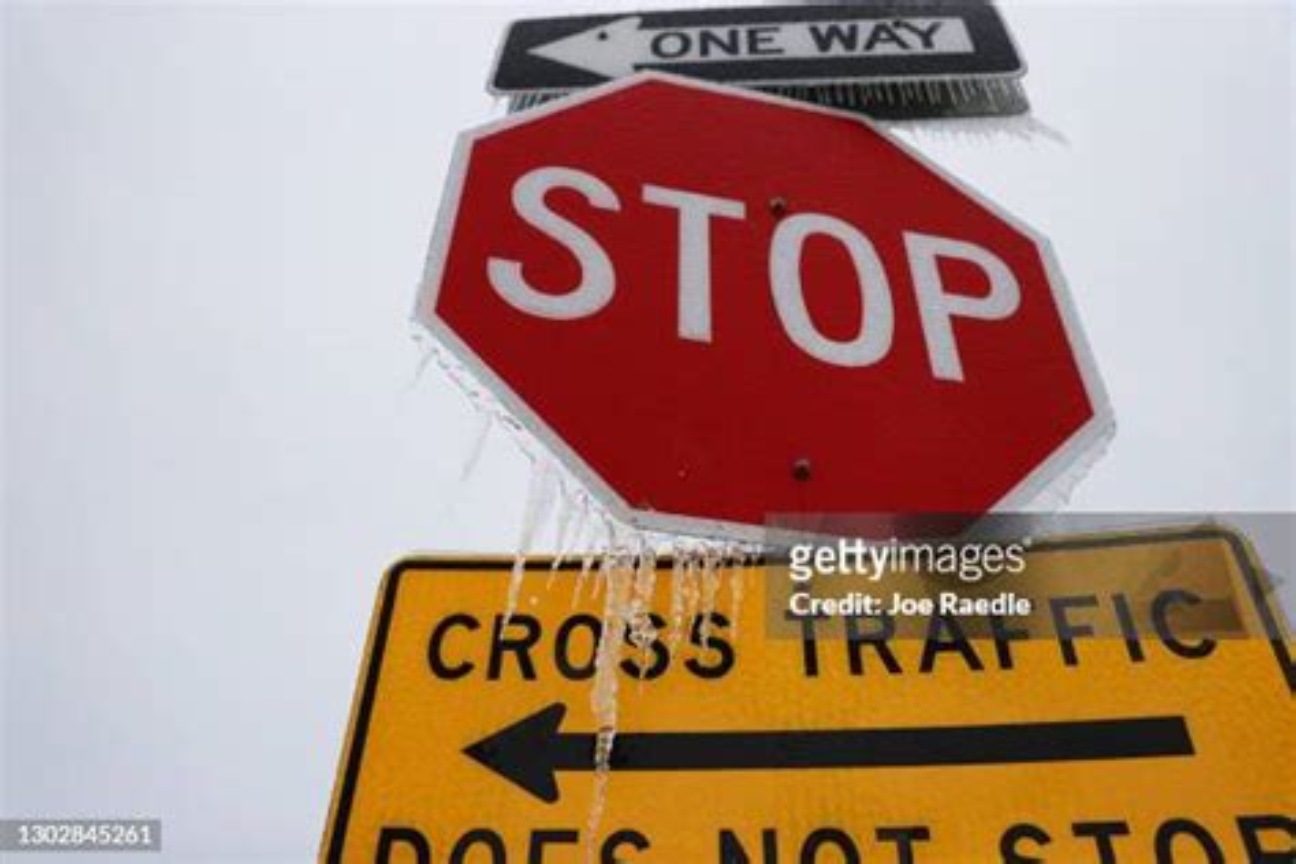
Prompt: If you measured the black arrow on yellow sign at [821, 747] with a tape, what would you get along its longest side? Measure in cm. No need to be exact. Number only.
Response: 81

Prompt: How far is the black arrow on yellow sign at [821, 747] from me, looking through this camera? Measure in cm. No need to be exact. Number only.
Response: 143

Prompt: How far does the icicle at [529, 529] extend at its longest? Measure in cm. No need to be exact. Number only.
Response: 17

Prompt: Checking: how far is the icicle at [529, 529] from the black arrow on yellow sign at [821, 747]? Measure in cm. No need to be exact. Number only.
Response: 42

